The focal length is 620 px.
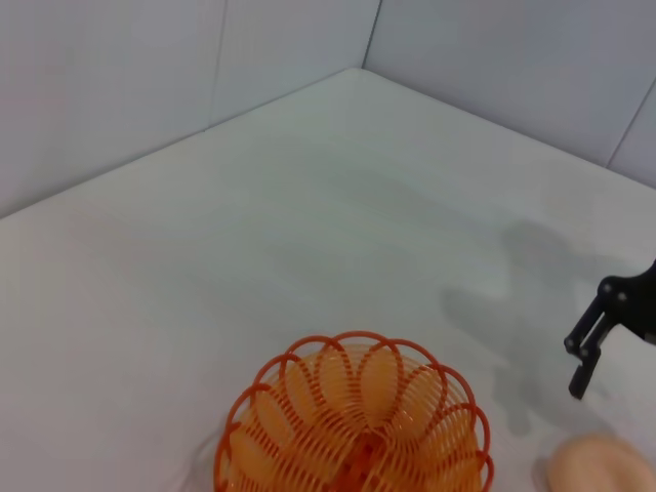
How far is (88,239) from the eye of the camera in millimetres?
472

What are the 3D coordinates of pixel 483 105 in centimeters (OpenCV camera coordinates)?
(22.8, -20.3, 88.5)

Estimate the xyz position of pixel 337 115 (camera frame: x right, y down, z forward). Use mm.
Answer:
(21, -166, 777)

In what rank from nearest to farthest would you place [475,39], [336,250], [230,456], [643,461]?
[230,456] → [643,461] → [336,250] → [475,39]

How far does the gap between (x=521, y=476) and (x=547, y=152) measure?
0.561 m

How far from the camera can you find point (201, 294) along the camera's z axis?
1.490 ft

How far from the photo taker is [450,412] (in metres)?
0.367

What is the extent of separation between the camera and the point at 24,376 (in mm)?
363

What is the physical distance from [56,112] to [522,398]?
1.310ft

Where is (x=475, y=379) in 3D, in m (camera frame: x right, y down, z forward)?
(0.112, 0.095, 0.456)

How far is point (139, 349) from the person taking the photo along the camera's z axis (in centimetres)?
40.0

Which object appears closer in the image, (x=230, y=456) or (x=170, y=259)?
(x=230, y=456)

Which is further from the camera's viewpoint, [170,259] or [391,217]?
[391,217]

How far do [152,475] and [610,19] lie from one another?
0.736 m

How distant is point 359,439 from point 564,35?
643 mm

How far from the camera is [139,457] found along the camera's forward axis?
1.116ft

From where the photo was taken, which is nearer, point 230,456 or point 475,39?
point 230,456

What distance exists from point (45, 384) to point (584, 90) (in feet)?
2.411

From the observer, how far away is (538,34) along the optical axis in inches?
31.91

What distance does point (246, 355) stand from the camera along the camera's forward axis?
0.418m

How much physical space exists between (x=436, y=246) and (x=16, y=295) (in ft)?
1.166

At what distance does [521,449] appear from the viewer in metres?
0.413

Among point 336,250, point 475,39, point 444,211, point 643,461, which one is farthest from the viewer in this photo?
point 475,39
